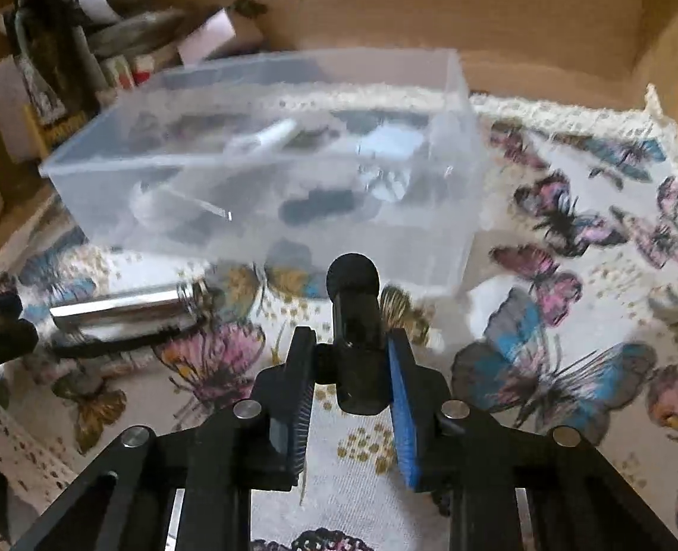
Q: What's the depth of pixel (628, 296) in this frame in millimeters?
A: 155 millimetres
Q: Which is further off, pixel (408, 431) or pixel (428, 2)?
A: Pixel (428, 2)
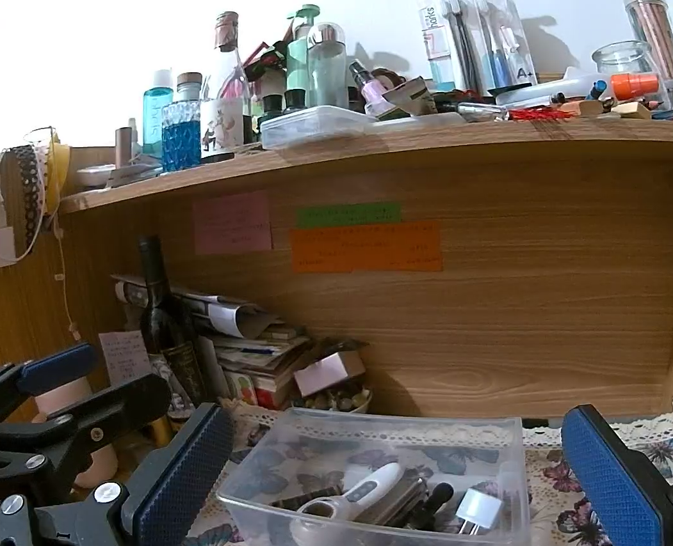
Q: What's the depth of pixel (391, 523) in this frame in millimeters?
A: 317 millimetres
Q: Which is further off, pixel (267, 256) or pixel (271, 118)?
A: Pixel (267, 256)
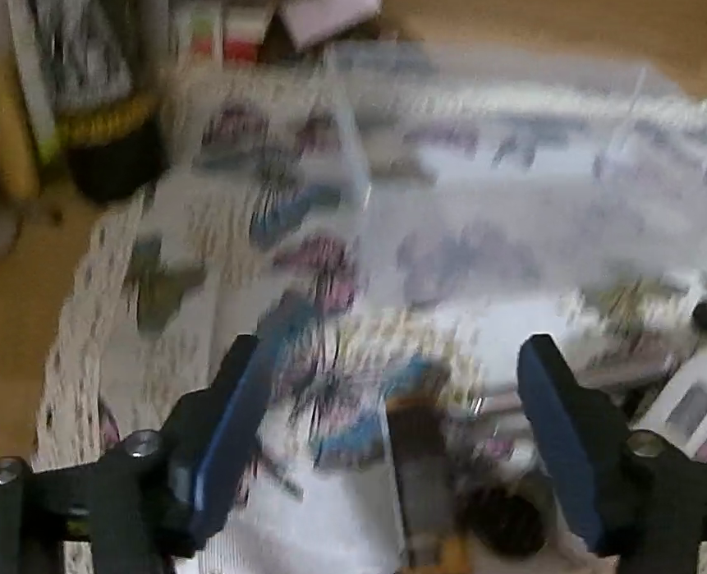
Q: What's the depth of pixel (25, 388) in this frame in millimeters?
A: 204 millimetres
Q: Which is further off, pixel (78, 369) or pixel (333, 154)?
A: Pixel (333, 154)
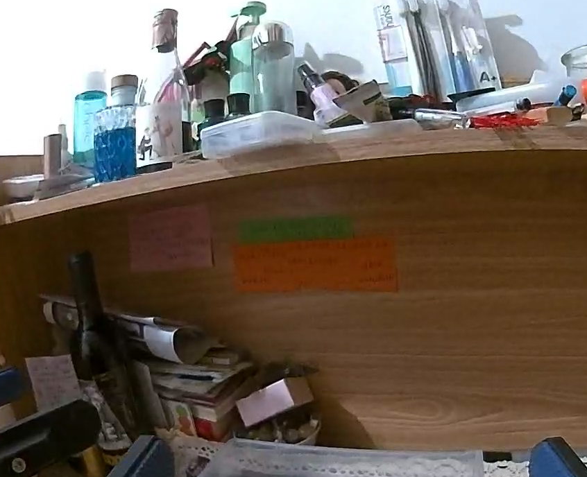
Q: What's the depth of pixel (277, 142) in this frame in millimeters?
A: 271 millimetres
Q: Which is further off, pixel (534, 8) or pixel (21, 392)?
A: Pixel (534, 8)
